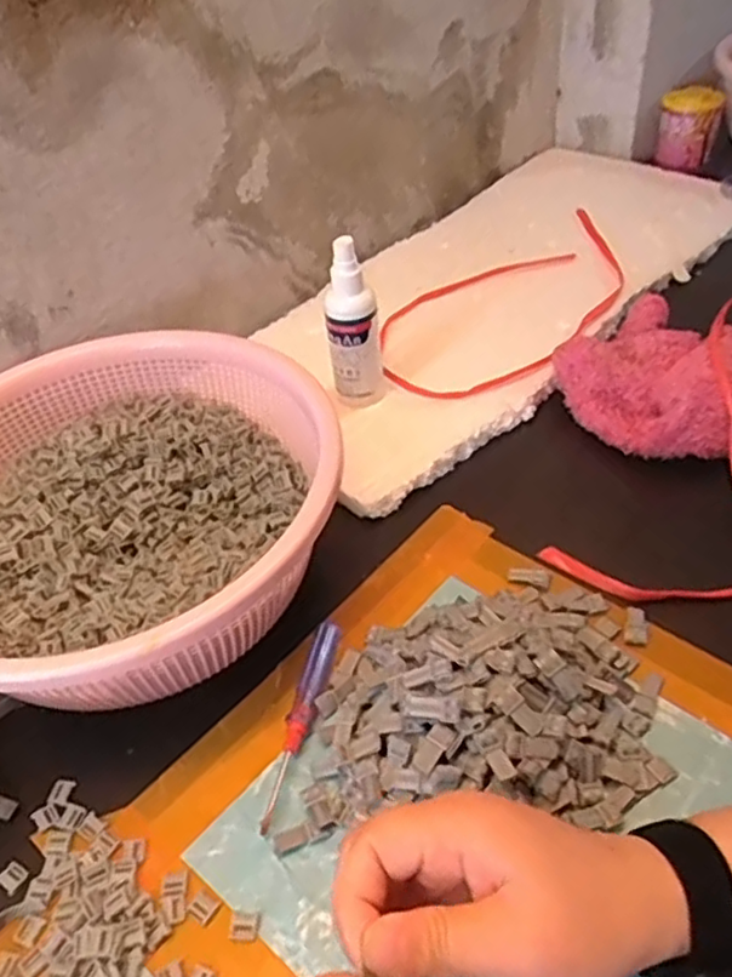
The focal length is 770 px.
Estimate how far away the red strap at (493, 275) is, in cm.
62.5
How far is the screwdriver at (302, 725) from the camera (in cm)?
41.9
